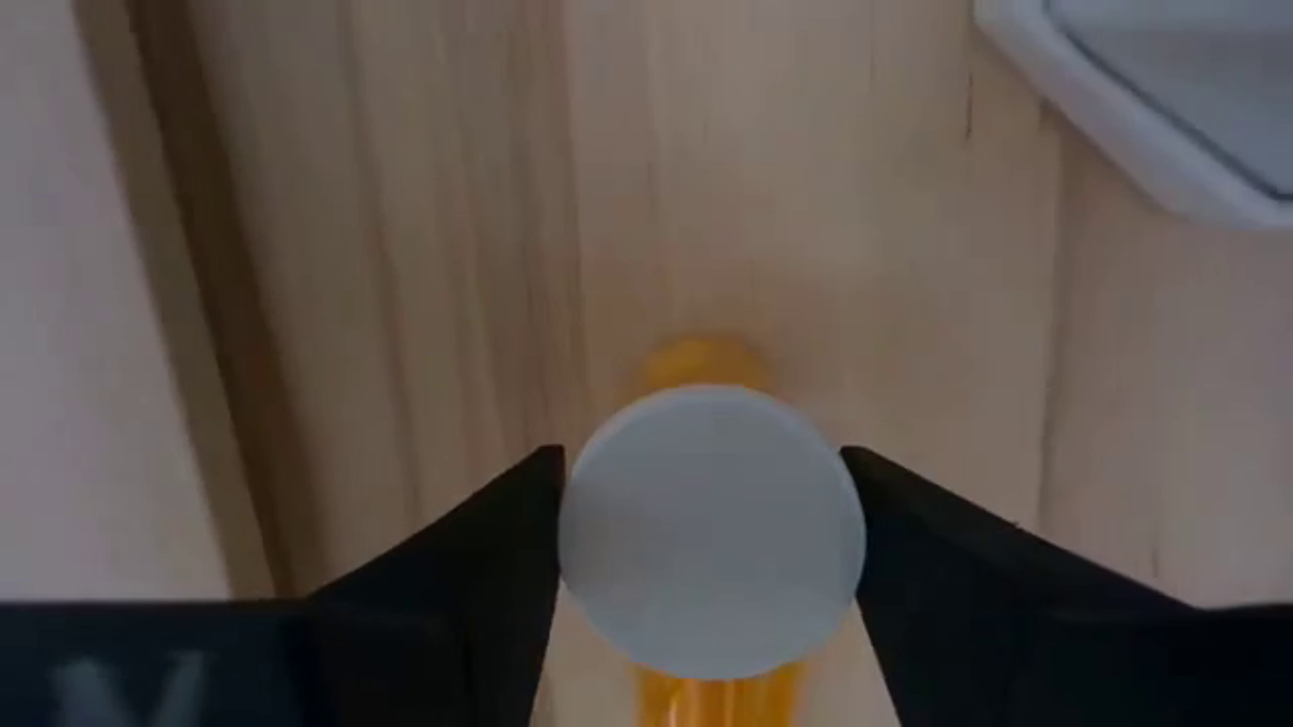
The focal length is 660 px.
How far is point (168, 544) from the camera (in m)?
0.135
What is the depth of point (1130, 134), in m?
0.130
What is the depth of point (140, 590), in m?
0.138
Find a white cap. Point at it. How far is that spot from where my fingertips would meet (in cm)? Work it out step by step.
Where the fingertips would meet: pixel (711, 484), depth ~ 11.0 cm
White cap: pixel (712, 511), depth ~ 8.8 cm
Forward = object depth - fingertip depth = 8.8 - 11.0 = -2.2 cm
Right of the fingertips ~ -0.2 cm
Down from the fingertips ~ 0.0 cm
Total distance = sqrt(forward**2 + right**2 + down**2) = sqrt((-2.2)**2 + (-0.2)**2 + 0.0**2) = 2.2 cm
